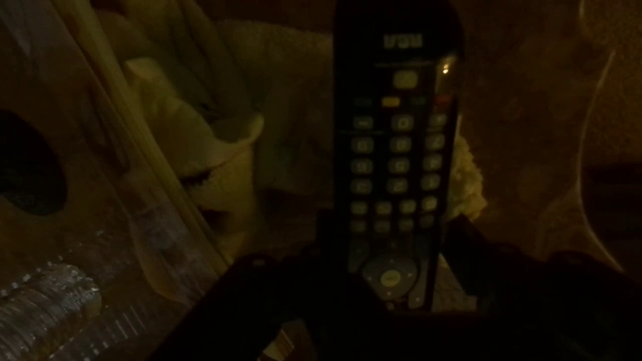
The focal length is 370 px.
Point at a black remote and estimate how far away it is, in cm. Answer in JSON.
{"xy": [397, 36], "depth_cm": 12.2}
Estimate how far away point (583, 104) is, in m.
0.167
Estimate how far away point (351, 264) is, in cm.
15.3
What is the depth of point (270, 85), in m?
0.189
